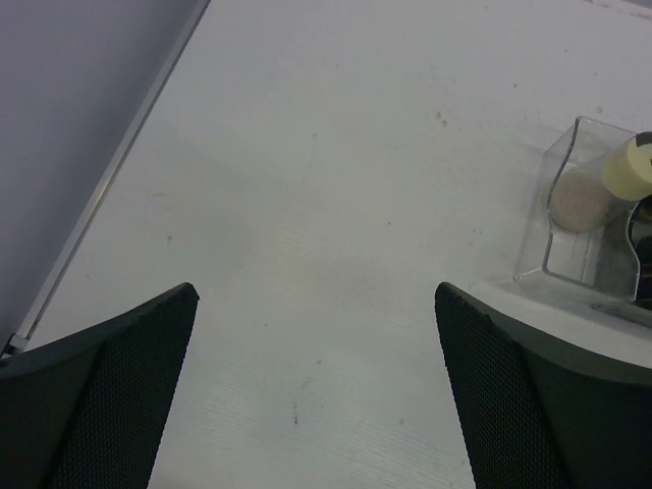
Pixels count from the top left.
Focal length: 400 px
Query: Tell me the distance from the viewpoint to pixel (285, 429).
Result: 35.8 cm
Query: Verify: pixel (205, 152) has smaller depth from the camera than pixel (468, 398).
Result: nope
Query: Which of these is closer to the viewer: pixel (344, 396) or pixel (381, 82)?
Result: pixel (344, 396)
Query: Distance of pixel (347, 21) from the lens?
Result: 46.2 cm
